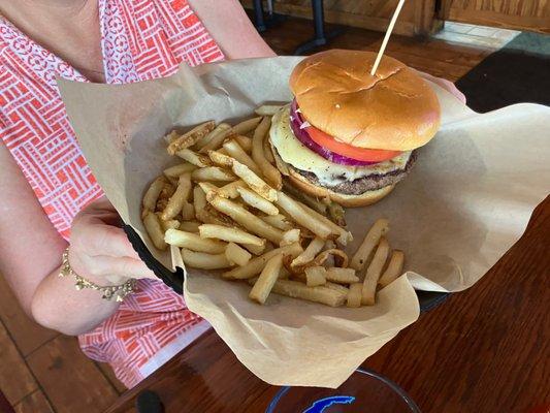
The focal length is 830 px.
**Question:** The melted cheese slice at (318, 161) — depth, in inches? Leave out the unit.
**Answer:** 24.4

**Question:** At what distance from the camera does the red onion slice at (316, 147) appear, in inches? Leave out the unit.
**Answer:** 24.5

**Question:** Checking: how far is the hamburger from my camera right now, in inches? Leave out the unit.
**Answer:** 23.3

